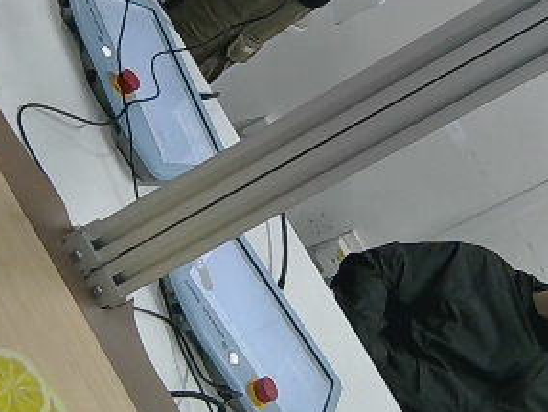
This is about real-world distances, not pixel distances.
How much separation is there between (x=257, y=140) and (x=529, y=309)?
1.34 metres

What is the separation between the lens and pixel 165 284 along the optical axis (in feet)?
3.27

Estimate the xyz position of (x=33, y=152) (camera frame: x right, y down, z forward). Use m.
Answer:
(-0.251, -0.056, 0.927)

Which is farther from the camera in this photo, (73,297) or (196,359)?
(196,359)

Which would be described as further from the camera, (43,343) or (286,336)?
(286,336)

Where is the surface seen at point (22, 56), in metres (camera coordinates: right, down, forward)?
(-0.282, -0.167, 0.985)

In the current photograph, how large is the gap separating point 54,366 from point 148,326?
0.34m

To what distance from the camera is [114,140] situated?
1069mm

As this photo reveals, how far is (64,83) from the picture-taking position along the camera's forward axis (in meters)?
1.04

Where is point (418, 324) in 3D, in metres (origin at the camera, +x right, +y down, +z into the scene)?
(0.291, 0.237, 1.799)

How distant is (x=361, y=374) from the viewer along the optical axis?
138.4 centimetres

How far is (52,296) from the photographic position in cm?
64.9

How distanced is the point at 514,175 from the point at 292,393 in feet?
5.34

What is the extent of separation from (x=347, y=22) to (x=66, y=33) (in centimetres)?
159.2

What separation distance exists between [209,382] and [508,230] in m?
1.81

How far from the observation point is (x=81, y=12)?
1093mm

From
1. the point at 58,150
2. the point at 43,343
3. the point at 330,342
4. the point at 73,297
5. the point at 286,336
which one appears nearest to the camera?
the point at 43,343

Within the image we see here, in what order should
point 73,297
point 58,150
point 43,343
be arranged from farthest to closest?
point 58,150
point 73,297
point 43,343

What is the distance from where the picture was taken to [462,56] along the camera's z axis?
1.935 ft

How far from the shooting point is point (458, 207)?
2.63m

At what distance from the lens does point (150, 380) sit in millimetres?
732

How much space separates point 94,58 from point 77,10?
0.238 feet
